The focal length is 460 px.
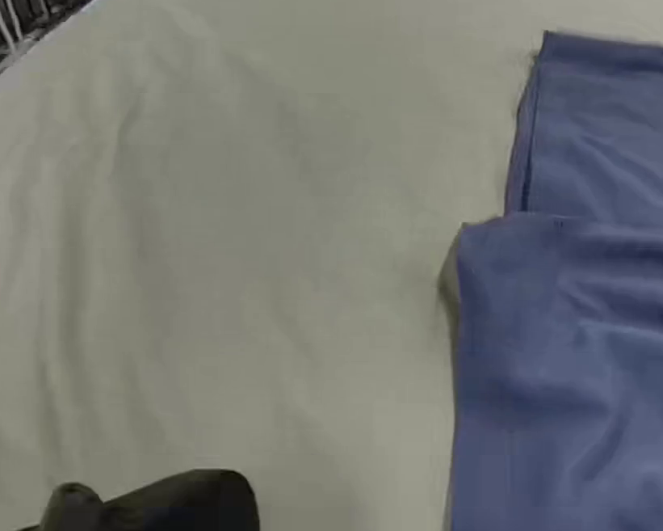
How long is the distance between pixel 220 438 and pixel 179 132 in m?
0.212

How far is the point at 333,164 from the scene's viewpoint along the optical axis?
0.805 feet

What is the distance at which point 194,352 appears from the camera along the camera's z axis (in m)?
0.194

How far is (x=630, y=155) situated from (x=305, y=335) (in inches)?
7.22

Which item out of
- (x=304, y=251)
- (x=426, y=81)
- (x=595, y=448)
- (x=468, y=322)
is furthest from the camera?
(x=426, y=81)

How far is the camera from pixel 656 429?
12.2 cm

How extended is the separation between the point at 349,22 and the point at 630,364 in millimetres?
351

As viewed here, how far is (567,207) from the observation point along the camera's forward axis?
0.612 ft

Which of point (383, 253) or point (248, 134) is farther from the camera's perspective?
point (248, 134)

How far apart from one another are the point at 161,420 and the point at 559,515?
0.495 ft

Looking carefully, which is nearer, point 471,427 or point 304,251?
point 471,427

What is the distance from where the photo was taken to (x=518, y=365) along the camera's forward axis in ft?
0.497

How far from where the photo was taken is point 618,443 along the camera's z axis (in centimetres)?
12.4

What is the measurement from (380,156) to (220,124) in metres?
0.121

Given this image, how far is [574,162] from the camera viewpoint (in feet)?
0.657

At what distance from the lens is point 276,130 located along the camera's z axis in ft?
0.913

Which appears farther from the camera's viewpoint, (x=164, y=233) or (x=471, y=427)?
(x=164, y=233)

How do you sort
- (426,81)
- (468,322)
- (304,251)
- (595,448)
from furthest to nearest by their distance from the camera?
(426,81) > (304,251) > (468,322) > (595,448)

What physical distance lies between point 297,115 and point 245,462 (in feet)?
0.670

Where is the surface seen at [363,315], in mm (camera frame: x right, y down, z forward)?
(12, 20, 184)

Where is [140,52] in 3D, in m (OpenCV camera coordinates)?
(-0.211, -0.204, 0.428)

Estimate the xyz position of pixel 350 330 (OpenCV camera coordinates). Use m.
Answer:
(0.007, 0.025, 0.182)

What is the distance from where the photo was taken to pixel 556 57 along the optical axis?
0.845 feet
